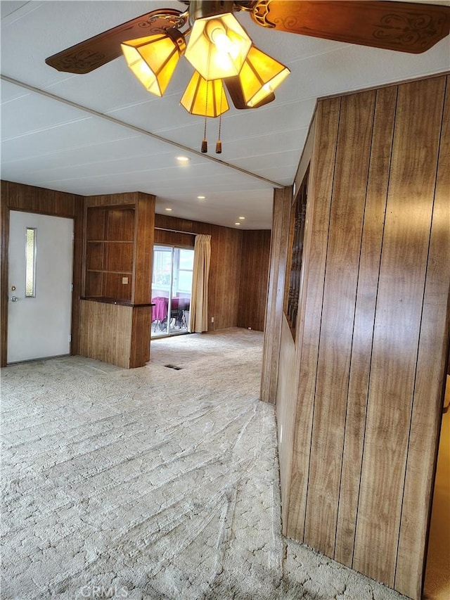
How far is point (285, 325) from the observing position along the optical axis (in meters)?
3.65

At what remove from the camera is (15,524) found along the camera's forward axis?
6.54 ft

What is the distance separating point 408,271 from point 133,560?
1.97m

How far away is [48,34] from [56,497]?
2513 mm

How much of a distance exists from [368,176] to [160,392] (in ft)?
11.0

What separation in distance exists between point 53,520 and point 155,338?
17.8ft

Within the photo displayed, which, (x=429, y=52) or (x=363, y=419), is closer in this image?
(x=429, y=52)

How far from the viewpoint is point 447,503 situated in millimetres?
2453

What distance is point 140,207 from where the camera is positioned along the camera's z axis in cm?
496

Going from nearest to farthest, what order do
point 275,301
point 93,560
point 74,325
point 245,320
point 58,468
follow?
1. point 93,560
2. point 58,468
3. point 275,301
4. point 74,325
5. point 245,320

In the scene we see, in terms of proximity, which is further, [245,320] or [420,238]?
[245,320]

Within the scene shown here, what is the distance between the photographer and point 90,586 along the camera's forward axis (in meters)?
1.63

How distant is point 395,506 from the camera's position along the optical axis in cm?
172

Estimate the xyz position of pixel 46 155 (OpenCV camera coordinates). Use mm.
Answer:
(-1695, -1365, 3354)

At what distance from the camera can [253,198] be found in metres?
4.93

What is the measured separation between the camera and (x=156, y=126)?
2467mm

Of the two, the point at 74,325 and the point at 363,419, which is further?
the point at 74,325

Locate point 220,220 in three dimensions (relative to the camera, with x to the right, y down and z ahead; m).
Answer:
(-0.10, -1.70, 7.59)

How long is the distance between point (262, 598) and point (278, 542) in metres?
0.38

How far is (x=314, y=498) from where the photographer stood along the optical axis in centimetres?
192

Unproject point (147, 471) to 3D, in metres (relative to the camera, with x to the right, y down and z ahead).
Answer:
(-0.56, 1.25, 2.57)

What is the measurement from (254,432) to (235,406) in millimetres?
607

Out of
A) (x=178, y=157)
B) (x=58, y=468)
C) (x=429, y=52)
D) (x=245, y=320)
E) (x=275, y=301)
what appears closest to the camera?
(x=429, y=52)
